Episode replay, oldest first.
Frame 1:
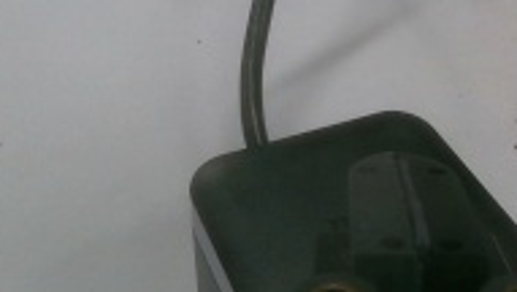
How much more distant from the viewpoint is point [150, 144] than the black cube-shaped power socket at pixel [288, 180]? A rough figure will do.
Approximately 9 centimeters.
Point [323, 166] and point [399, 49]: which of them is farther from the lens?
Point [399, 49].
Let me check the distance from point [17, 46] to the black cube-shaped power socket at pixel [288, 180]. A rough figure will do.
Approximately 16 centimeters.
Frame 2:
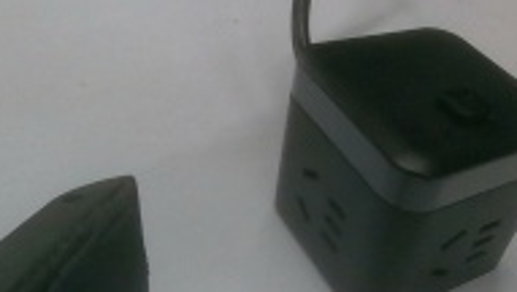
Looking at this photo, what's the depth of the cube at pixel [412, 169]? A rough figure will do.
Approximately 13 centimeters.
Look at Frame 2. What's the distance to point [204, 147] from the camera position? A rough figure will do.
Approximately 22 centimeters.
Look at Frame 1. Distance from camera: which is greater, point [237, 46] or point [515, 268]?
Point [237, 46].
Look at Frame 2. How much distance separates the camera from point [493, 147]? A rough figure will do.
Approximately 14 centimeters.
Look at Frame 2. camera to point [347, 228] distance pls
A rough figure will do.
Approximately 16 centimeters.
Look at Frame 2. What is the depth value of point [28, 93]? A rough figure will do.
Approximately 24 centimeters.
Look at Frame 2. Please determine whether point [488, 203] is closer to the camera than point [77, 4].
Yes.
